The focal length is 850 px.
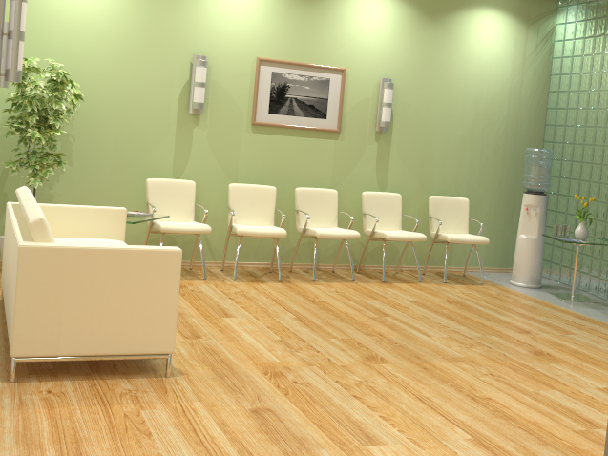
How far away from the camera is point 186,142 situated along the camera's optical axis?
27.9 ft

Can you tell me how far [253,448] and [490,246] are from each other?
6.49 m

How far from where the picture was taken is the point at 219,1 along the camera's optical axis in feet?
27.6

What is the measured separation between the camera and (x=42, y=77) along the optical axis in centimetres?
795

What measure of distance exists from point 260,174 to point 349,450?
5.09 m

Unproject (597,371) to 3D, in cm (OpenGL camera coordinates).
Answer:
(203, -99, -582)

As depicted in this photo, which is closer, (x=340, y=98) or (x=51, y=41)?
(x=51, y=41)

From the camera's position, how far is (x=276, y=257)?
9.01 metres

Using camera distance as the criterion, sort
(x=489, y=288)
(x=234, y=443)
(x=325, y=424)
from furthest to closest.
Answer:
(x=489, y=288) > (x=325, y=424) > (x=234, y=443)

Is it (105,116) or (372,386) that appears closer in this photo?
(372,386)

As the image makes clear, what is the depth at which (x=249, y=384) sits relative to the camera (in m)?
4.93

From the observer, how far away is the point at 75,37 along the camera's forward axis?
26.2 feet

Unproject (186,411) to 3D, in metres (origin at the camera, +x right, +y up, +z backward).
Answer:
(-0.59, -0.93, -4.41)

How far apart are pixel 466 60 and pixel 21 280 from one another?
20.7 feet

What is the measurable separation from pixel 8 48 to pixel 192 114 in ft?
13.5

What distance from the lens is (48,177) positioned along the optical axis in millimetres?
8099

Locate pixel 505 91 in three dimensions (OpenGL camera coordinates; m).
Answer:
(2.36, 1.60, -9.72)

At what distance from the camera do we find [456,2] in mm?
9344

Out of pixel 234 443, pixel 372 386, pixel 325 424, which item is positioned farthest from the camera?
pixel 372 386

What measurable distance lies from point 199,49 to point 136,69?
25.8 inches

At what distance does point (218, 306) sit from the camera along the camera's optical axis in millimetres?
6914

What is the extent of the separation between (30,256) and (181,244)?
4.06 meters
